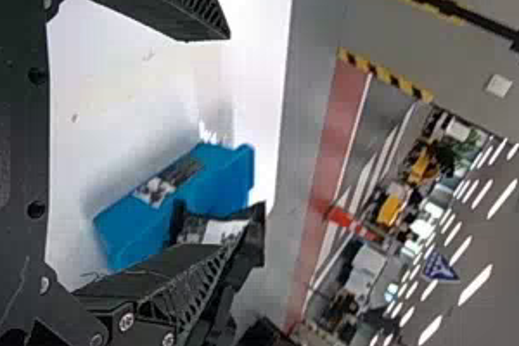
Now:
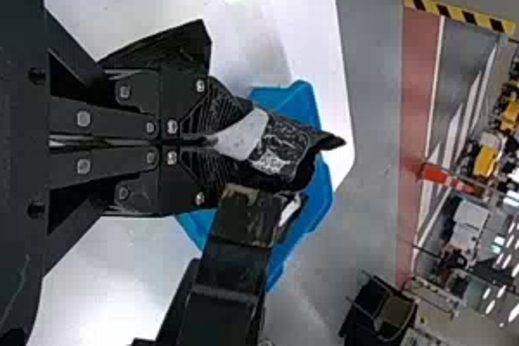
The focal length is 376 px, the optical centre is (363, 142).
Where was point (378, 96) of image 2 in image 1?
[298, 135]
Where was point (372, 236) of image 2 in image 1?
[269, 274]
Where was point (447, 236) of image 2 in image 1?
[343, 279]
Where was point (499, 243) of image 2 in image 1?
[391, 291]
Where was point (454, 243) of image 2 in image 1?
[348, 287]
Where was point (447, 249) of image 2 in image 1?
[341, 293]
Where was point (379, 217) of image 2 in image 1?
[279, 255]
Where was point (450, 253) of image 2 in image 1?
[344, 297]
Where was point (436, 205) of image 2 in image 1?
[337, 247]
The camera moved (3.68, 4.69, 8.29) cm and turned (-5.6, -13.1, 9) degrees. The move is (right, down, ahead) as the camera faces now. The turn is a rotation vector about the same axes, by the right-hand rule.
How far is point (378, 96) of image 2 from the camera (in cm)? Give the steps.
Same point in image 1: (298, 135)
Lens distortion: small
With the camera's turn undone = (298, 135) rotated by (5.6, 13.1, -9) degrees = (381, 102)
Shift in y = 102 - 96 = 6 px, too small to triangulate
Depth ≈ 299.7 cm
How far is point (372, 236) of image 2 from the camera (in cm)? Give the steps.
Same point in image 1: (269, 274)
Lens distortion: small
With the camera's turn undone = (269, 274) rotated by (5.6, 13.1, -9) degrees = (376, 237)
Shift in x = 376 - 372 = 4 px, too small to triangulate
Depth ≈ 429.6 cm
